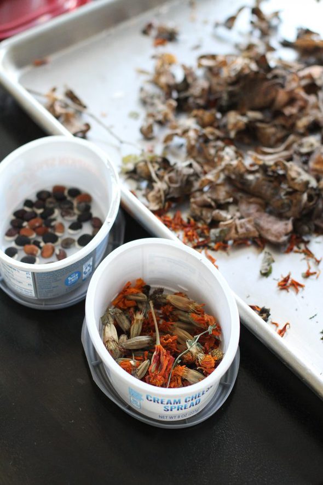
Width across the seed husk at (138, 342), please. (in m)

0.008

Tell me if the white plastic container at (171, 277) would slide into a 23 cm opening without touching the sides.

yes

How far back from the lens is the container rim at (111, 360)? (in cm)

50.6

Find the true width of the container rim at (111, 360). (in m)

0.102

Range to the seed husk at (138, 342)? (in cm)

53.8

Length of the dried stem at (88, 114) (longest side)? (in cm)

11.1

